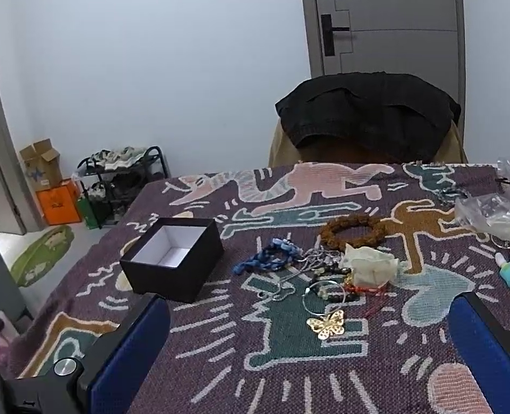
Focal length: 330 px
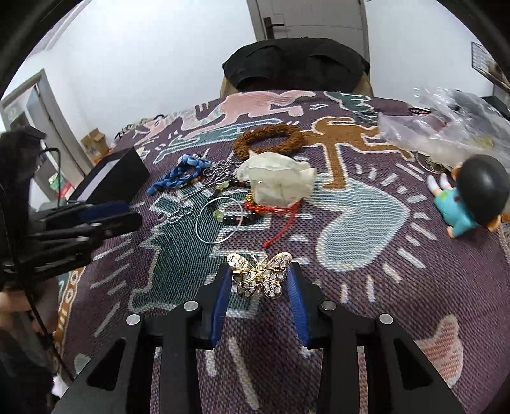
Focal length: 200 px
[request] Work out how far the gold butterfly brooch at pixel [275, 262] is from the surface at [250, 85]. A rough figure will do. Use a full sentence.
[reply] The vector from the gold butterfly brooch at pixel [275, 262] to the surface at [250, 85] has a length of 0.60 metres.
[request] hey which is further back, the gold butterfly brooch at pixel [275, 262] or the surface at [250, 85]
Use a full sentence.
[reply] Between the gold butterfly brooch at pixel [275, 262] and the surface at [250, 85], the one lying at greater depth is the surface at [250, 85].
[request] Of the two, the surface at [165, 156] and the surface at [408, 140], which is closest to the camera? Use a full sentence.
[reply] Out of the surface at [165, 156] and the surface at [408, 140], closest to the camera is the surface at [408, 140].
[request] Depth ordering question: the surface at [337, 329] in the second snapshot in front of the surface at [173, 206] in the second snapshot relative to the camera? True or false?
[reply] True
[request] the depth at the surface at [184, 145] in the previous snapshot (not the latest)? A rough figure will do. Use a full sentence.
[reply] By my estimate, the surface at [184, 145] in the previous snapshot (not the latest) is 2.10 metres from the camera.
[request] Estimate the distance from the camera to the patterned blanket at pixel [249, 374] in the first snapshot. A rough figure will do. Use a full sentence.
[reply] The patterned blanket at pixel [249, 374] in the first snapshot has a depth from the camera of 0.31 metres.
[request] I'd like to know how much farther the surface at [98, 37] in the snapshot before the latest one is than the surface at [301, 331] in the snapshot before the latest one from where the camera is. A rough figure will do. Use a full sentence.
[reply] The depth gap between the surface at [301, 331] in the snapshot before the latest one and the farther surface at [98, 37] in the snapshot before the latest one is 1.48 metres.
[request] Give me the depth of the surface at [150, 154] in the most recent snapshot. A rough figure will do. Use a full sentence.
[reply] The surface at [150, 154] in the most recent snapshot lies at roughly 0.34 metres from the camera.
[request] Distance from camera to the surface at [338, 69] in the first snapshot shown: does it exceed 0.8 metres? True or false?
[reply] True
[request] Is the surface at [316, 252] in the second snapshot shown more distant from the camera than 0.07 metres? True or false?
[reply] True
